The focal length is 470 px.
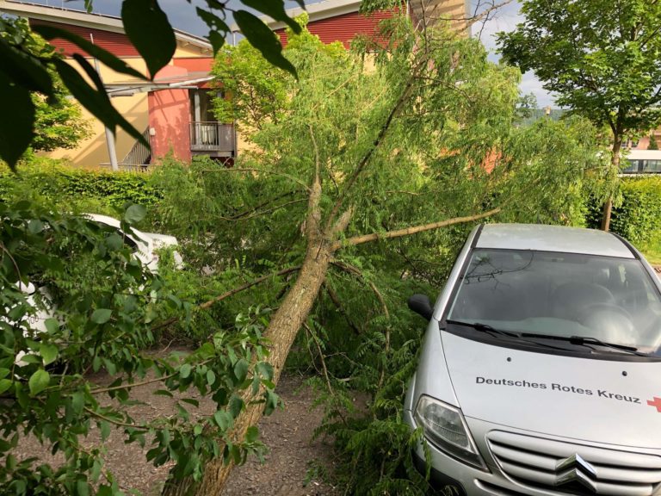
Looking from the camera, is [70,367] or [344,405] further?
[344,405]

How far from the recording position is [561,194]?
5289mm

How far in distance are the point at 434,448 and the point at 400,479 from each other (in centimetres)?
29

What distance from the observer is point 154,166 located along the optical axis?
5.53m

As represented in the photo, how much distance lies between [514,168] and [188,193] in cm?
363

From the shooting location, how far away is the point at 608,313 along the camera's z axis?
3.33m

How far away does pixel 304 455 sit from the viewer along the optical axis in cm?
352

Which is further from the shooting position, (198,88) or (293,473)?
(198,88)

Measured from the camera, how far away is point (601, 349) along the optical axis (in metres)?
3.01

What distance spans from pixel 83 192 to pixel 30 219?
13.0 meters

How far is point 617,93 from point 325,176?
880 cm

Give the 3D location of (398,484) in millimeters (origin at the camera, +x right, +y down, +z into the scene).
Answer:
(388, 1340, 2693)

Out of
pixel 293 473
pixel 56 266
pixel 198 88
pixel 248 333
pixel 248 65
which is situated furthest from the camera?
pixel 198 88

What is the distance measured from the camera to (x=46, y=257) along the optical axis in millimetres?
1500

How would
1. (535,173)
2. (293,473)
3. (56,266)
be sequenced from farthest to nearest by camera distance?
(535,173), (293,473), (56,266)

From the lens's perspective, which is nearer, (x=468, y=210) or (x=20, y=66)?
(x=20, y=66)

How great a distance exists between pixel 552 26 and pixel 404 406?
12.0 metres

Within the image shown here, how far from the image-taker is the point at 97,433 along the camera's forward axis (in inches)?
148

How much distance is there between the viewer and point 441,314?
3.41 metres

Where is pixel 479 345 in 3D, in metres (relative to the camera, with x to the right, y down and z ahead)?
(0.96, 0.63, 3.04)

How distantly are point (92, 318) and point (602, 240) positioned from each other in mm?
4117

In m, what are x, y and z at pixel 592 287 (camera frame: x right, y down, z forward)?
(1.98, 0.30, 3.60)

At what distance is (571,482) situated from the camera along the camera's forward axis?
2.33 meters
